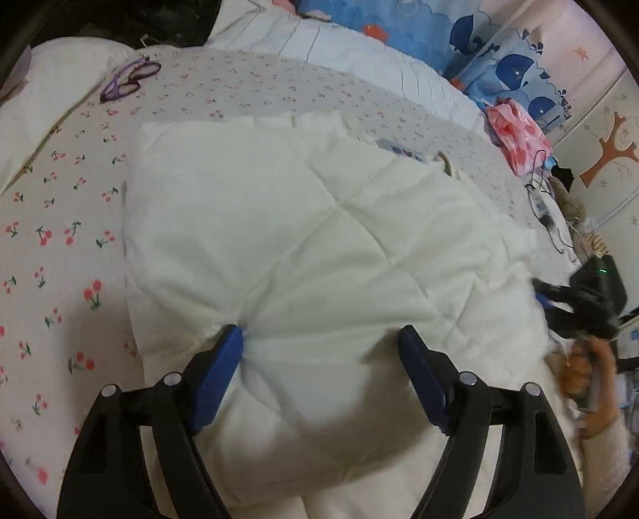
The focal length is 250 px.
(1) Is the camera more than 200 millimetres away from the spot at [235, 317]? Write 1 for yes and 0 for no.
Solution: 0
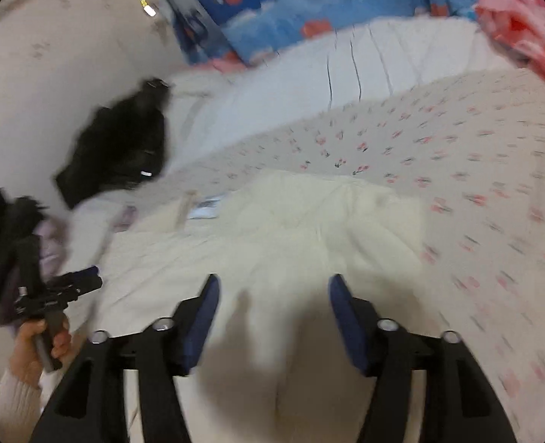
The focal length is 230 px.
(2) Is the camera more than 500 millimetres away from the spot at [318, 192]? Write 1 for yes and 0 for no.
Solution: 0
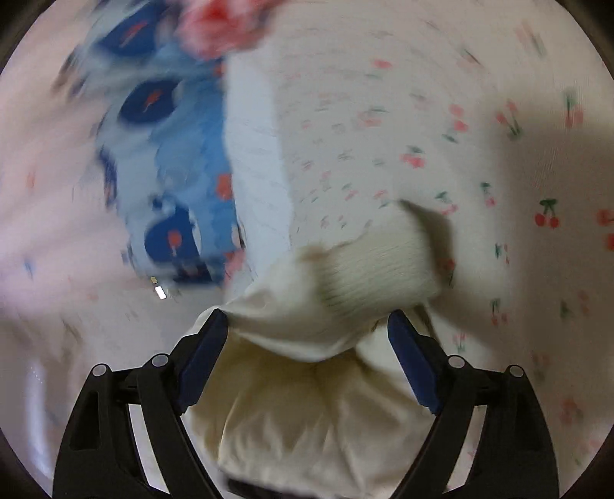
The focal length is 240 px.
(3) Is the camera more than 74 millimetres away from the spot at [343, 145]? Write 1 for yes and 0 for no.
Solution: 1
